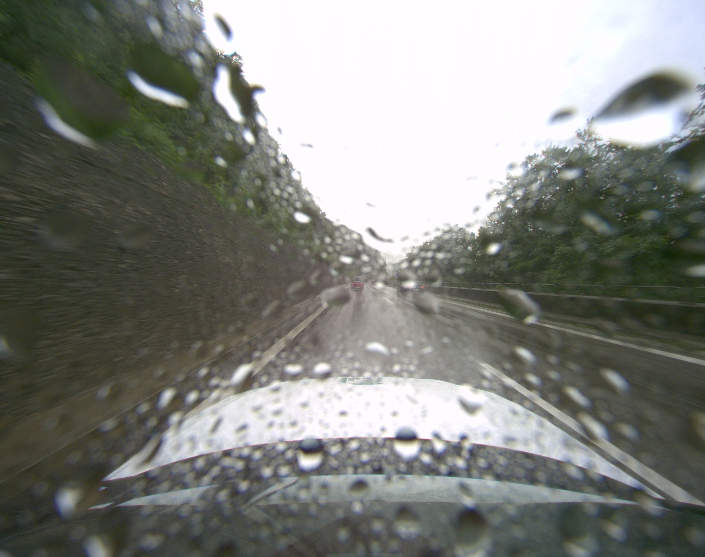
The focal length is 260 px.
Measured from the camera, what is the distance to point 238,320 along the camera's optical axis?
7.33 metres

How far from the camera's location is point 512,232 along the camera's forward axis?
38239mm

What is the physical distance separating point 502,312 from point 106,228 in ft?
42.2

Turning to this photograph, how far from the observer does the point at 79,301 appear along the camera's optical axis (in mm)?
3390

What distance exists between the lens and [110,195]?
14.4 feet

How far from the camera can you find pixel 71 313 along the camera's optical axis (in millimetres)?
3289

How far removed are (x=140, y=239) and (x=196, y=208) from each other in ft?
8.64

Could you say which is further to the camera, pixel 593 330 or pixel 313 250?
pixel 313 250

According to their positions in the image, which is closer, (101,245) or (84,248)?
(84,248)

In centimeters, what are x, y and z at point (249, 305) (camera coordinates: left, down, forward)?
(342, 90, 831)

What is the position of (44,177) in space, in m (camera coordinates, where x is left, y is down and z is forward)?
(3.99, -1.25, 3.36)

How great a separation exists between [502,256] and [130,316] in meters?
42.0

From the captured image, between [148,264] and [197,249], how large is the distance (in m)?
1.86

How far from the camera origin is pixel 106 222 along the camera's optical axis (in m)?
4.14

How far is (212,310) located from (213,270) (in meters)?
1.12

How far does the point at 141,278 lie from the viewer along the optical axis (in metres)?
4.48

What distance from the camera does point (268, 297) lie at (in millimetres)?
10160

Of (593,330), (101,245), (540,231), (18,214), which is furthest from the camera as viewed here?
(540,231)

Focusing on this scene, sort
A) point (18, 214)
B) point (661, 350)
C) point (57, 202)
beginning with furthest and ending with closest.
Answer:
point (661, 350), point (57, 202), point (18, 214)

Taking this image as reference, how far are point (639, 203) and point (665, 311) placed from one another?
89.0ft

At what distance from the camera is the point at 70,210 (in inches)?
143

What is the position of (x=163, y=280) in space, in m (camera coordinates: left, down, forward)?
(3.64, 0.06, 4.95)

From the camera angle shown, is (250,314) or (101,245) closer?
(101,245)
